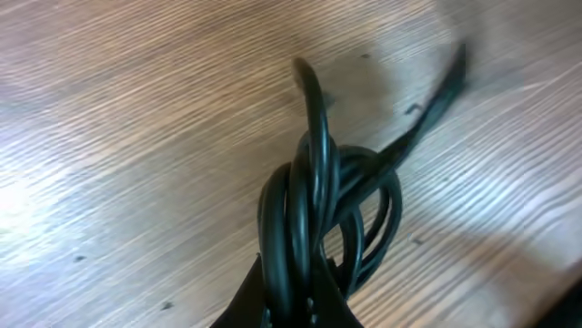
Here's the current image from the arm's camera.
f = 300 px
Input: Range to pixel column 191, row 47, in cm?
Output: approximately 20.1 centimeters
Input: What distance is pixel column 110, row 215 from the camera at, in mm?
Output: approximately 191 millimeters
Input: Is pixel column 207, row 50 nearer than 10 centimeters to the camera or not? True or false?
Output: false
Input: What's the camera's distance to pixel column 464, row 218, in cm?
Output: approximately 28.2 centimeters
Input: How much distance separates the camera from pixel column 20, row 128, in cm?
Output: approximately 17.5 centimeters
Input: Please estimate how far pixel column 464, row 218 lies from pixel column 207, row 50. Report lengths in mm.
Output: approximately 271 millimeters
